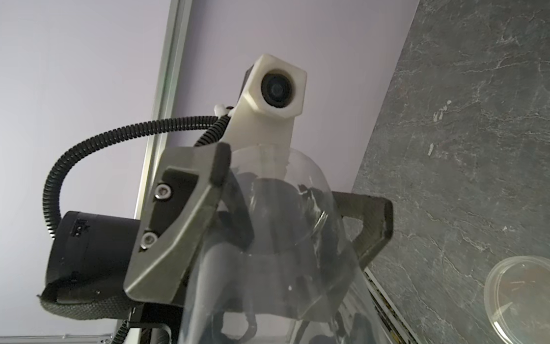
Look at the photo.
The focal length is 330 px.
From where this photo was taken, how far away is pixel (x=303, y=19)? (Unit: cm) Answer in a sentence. That's 55.6 cm.
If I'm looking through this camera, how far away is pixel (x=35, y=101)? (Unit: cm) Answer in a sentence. That's 52.0 cm.
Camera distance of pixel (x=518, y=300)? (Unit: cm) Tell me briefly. Around 21.9 cm.
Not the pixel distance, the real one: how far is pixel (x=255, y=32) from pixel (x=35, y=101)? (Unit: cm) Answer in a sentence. I'd say 34.1 cm.
